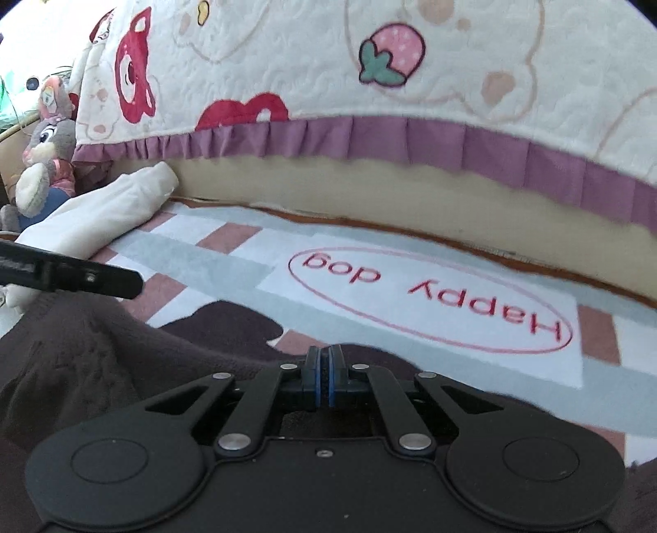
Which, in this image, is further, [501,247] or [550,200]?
[501,247]

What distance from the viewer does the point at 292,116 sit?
322 mm

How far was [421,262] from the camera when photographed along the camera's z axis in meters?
0.29

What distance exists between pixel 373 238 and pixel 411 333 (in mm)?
143

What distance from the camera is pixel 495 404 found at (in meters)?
0.07

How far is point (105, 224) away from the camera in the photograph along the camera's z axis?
407mm

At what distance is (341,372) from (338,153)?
0.28 meters

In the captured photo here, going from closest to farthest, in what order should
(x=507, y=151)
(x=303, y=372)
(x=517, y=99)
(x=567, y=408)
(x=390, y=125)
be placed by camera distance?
1. (x=303, y=372)
2. (x=567, y=408)
3. (x=517, y=99)
4. (x=507, y=151)
5. (x=390, y=125)

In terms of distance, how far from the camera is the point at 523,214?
246 mm

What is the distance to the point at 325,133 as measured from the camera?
1.037 feet

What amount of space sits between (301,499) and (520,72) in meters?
0.30

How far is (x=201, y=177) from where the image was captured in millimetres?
475

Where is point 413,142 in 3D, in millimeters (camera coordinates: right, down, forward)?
(88, -137, 270)

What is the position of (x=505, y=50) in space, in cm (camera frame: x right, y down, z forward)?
(15.4, -19.7, 16.7)

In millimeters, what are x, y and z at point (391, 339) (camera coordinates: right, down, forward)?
(50, 43, 219)

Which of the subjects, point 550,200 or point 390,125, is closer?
point 550,200

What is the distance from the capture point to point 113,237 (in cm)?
43.2

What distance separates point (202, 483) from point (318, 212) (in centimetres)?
36.7

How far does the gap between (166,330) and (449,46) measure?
365mm

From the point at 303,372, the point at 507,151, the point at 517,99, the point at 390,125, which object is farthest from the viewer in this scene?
the point at 390,125

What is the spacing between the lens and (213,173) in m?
0.45

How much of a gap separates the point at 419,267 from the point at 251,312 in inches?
6.33
